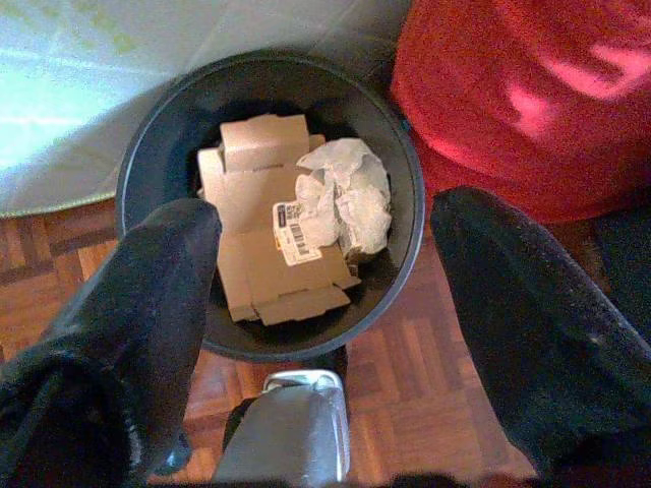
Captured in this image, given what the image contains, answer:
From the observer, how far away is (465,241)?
0.277 ft

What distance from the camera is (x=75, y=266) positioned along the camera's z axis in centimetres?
68.8

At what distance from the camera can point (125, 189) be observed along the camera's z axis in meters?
0.396

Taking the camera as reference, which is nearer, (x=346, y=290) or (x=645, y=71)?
(x=645, y=71)

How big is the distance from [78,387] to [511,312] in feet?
0.217

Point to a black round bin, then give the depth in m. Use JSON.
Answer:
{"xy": [154, 162], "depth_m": 0.428}

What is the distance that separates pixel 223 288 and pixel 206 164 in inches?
5.90

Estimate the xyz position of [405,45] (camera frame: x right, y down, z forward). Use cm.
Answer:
(6.6, -15.6, 33.3)

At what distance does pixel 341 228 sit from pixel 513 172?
0.209 meters

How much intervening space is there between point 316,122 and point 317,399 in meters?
0.320

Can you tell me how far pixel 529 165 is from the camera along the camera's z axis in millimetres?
385

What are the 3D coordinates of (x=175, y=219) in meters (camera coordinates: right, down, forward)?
(-0.029, -0.004, 0.080)

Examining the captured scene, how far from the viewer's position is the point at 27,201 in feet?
1.971

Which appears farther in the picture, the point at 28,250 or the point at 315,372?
the point at 28,250

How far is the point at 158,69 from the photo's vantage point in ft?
1.204

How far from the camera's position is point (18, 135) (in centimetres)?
41.1

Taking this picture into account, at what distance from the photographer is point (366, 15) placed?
375 mm

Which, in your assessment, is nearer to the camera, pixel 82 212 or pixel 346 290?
pixel 346 290
